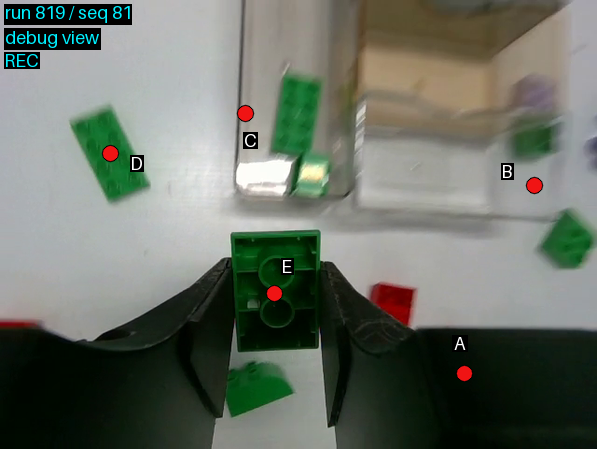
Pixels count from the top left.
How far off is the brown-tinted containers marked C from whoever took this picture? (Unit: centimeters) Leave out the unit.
29.5
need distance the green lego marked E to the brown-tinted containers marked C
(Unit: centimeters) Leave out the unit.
19.8
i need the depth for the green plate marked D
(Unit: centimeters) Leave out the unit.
26.8
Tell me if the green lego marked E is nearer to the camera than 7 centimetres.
No.
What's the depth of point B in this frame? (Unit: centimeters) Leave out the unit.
34.3
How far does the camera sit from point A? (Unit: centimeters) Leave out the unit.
3.1
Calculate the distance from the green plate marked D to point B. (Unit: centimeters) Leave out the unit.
37.2
